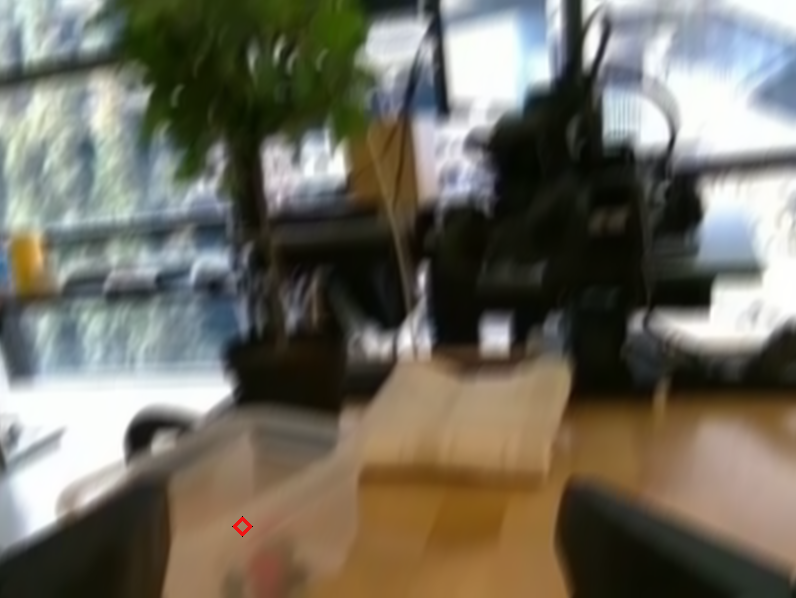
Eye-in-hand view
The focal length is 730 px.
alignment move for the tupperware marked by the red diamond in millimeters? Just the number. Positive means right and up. [-43, -142]
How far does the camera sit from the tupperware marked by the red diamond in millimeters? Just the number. 378
